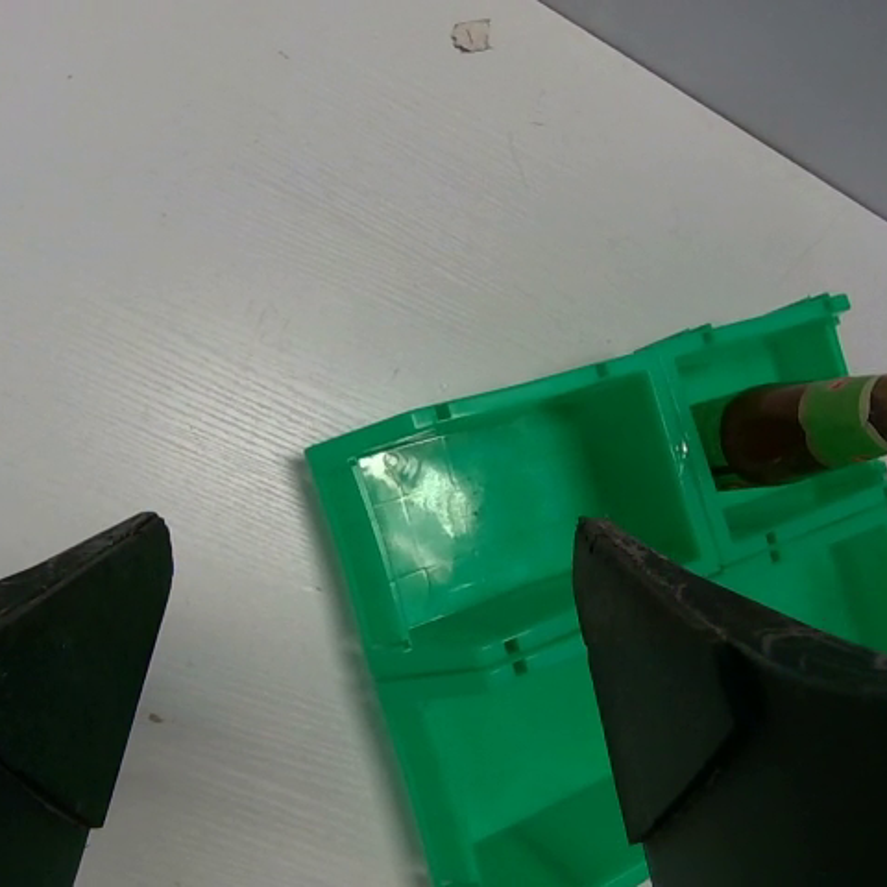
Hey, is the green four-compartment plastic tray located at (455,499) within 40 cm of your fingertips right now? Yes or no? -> yes
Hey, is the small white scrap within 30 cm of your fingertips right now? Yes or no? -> no
